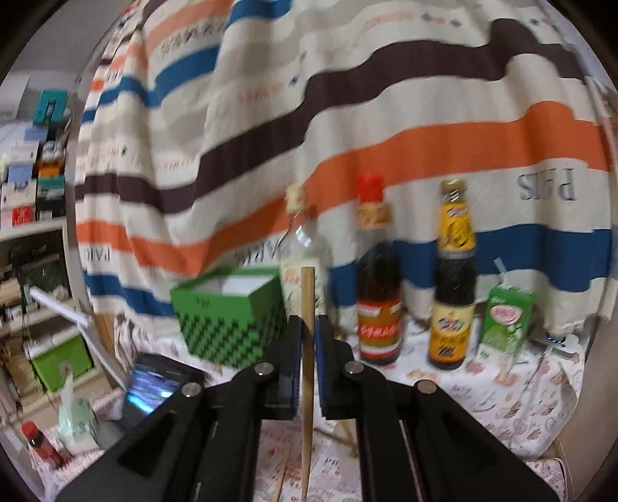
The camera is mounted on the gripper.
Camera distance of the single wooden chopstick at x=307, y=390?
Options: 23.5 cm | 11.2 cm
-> 11.2 cm
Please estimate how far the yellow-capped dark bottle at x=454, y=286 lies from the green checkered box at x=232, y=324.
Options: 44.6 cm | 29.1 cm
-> 29.1 cm
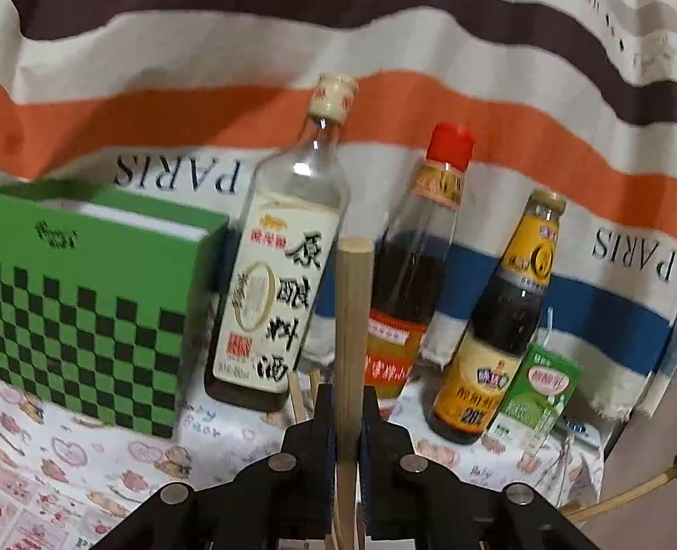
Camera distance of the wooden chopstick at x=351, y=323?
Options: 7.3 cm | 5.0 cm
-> 7.3 cm
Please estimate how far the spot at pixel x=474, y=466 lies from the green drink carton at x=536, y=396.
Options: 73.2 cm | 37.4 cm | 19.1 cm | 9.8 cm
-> 9.8 cm
